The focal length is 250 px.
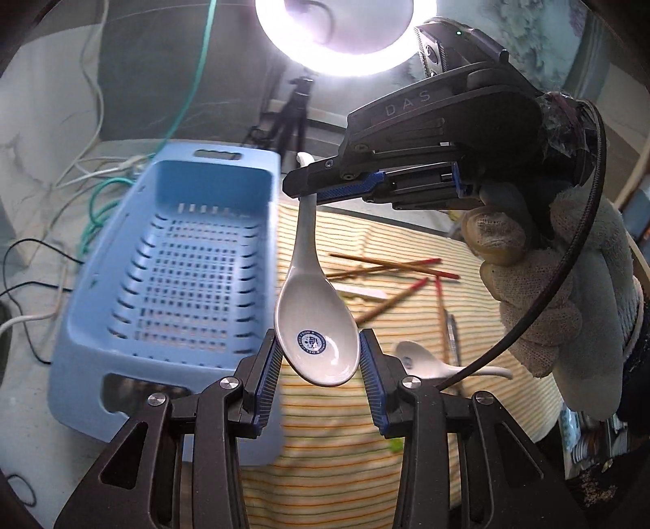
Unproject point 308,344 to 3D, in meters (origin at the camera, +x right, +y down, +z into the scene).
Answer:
(-0.006, 0.034, 0.113)

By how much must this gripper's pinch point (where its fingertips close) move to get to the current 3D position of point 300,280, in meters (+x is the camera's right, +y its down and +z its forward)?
(-0.010, -0.030, 0.001)

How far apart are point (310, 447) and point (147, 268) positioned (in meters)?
0.247

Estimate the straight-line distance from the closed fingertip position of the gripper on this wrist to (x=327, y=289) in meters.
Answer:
0.025

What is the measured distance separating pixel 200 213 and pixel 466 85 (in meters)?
0.340

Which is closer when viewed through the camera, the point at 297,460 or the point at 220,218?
the point at 297,460

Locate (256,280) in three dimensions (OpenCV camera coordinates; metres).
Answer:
(-0.067, 0.009, 0.257)

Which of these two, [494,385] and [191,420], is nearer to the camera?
[191,420]

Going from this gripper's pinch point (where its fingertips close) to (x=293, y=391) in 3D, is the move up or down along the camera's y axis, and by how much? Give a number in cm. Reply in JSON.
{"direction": "down", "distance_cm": 6.3}

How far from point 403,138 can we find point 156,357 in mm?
250

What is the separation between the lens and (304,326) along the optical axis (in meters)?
0.119

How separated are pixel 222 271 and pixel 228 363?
107mm

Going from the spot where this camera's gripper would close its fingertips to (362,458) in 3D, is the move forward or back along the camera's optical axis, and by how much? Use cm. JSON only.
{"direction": "forward", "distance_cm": 3.0}

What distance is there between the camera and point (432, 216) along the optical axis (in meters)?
0.550

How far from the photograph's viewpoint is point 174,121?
1.120ft

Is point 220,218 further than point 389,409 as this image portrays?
Yes

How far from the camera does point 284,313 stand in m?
0.119

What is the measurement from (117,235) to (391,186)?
9.89 inches

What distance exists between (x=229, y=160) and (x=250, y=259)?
5.47 inches

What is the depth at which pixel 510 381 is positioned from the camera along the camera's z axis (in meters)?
0.247

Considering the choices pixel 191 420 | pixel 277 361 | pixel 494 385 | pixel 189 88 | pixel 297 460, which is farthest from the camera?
pixel 189 88

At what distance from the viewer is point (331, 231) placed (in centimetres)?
33.3

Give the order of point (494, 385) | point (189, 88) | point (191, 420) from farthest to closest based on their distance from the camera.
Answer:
point (189, 88) > point (494, 385) > point (191, 420)

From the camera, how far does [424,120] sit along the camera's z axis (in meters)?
0.073

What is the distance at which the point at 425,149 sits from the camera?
0.093 m

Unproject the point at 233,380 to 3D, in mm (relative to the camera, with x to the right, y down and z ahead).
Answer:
(-30, 38, 78)

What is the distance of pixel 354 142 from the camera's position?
95mm
